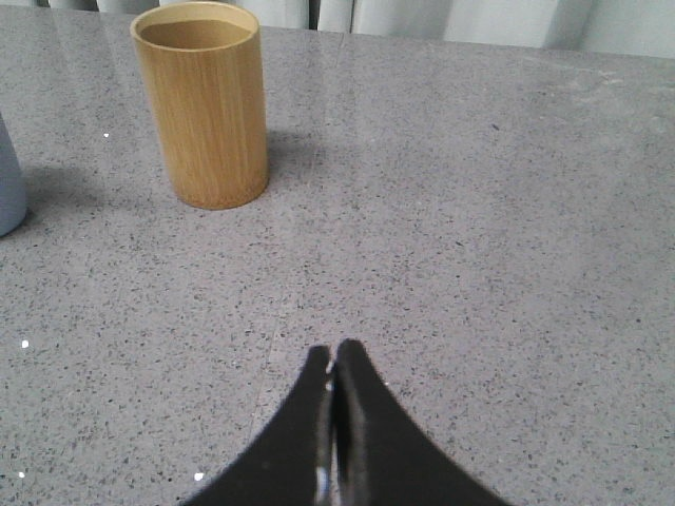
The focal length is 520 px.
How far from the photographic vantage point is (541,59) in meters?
0.615

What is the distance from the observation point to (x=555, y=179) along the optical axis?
0.450 metres

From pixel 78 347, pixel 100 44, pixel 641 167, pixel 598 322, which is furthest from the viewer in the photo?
pixel 100 44

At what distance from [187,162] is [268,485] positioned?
12.58 inches

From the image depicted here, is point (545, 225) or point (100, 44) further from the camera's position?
point (100, 44)

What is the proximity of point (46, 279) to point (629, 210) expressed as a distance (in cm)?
44.0

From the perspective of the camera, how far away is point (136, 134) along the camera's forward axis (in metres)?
0.474

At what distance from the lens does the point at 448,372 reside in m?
0.310

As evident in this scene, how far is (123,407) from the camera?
287mm

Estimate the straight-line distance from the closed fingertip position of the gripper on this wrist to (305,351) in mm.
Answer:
205

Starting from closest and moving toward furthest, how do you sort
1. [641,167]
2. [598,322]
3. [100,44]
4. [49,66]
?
[598,322] → [641,167] → [49,66] → [100,44]

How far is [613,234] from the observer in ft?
1.320

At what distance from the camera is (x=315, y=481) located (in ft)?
0.215

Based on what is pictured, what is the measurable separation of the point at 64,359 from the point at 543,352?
0.287 metres

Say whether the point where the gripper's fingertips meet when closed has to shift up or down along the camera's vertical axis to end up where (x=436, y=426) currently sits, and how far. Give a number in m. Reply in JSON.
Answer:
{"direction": "down", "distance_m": 0.070}

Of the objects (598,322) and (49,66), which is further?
(49,66)

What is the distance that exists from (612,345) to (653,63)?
0.447 metres

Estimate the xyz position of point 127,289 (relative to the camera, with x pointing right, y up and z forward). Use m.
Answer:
(-0.137, -0.032, 0.345)

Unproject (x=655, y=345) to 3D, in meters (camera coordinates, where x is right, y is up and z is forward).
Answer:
(0.202, -0.066, 0.330)

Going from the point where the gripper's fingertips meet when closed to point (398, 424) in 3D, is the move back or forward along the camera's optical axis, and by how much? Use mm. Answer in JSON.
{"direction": "back", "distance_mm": 36}

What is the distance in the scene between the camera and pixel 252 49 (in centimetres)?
32.8

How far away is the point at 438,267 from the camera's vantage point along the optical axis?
37.1cm

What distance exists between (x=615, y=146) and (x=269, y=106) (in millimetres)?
332

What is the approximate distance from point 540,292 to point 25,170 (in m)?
0.414

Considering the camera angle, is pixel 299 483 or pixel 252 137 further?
pixel 252 137

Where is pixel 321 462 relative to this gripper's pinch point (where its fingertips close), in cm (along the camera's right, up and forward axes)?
(-0.5, 0.2, -4.5)

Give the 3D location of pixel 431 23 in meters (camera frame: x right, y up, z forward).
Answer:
(0.125, 0.277, 0.667)
